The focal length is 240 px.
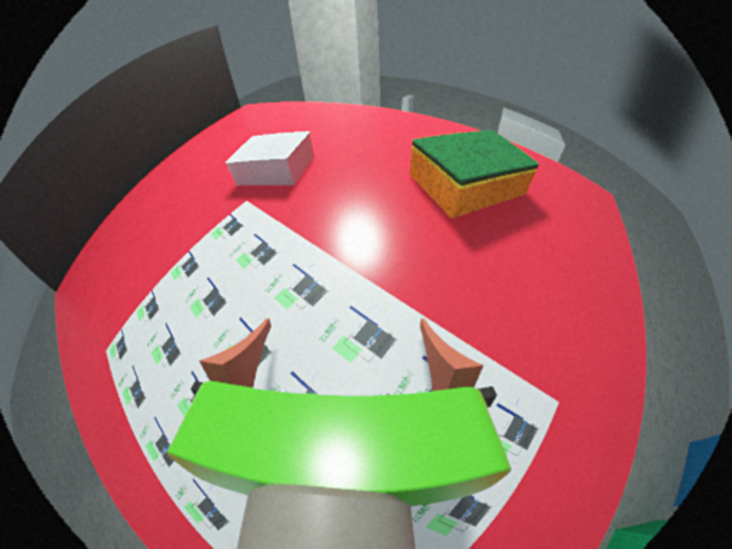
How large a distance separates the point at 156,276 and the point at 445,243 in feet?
0.832

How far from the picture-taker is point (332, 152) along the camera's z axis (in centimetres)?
24.5

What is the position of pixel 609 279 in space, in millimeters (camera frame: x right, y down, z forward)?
(223, 5, 142)

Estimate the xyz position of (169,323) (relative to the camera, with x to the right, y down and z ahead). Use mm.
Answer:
(-151, 38, 141)

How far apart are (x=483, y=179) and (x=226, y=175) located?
0.274 meters

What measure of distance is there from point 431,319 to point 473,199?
0.101m

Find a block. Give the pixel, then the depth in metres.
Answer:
[272, 159], 0.191 metres

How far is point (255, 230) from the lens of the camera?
0.185 meters

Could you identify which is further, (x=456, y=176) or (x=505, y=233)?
(x=505, y=233)

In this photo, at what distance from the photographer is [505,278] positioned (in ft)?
0.492

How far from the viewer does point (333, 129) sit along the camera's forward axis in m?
0.282

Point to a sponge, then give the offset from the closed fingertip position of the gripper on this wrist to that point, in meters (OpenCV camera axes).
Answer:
(471, 169), offset (0.089, -0.103, 0.027)

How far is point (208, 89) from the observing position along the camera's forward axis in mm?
347

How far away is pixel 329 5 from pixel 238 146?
1221mm

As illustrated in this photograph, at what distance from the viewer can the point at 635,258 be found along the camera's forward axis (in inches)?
42.42

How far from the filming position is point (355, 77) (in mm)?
1007

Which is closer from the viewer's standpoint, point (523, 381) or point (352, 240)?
point (523, 381)

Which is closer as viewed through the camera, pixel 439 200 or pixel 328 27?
pixel 439 200

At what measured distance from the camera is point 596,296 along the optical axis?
0.135 meters
